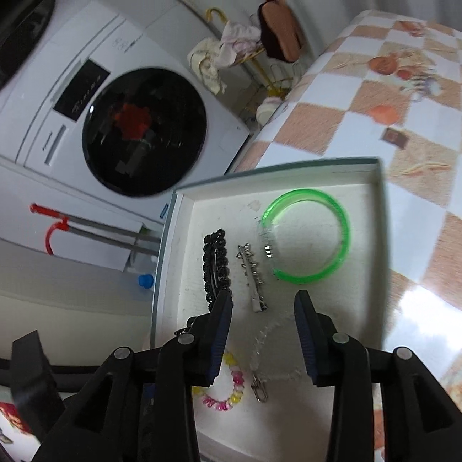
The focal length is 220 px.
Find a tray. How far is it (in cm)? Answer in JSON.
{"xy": [288, 427], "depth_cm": 14.1}
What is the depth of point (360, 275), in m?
0.153
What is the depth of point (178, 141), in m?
0.746
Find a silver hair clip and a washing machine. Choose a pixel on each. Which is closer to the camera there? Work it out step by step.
Silver hair clip: pixel (258, 305), depth ≈ 18.1 cm
Washing machine: pixel (110, 117), depth ≈ 49.6 cm
Comparison: 18.1 < 49.6
Closer to the camera: silver hair clip
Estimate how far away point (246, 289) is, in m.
0.193
